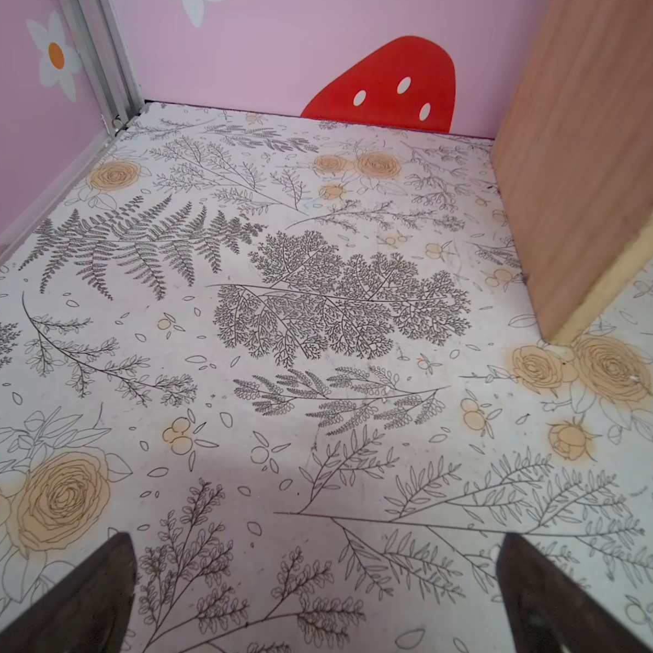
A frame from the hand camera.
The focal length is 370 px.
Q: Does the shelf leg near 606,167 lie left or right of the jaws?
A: right
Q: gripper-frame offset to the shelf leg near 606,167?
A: right by 5.4in, up by 3.0in, forward by 5.2in
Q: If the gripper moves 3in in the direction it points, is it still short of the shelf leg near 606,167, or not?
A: yep
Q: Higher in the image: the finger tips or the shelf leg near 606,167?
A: the shelf leg near 606,167
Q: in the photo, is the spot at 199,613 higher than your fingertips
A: nope
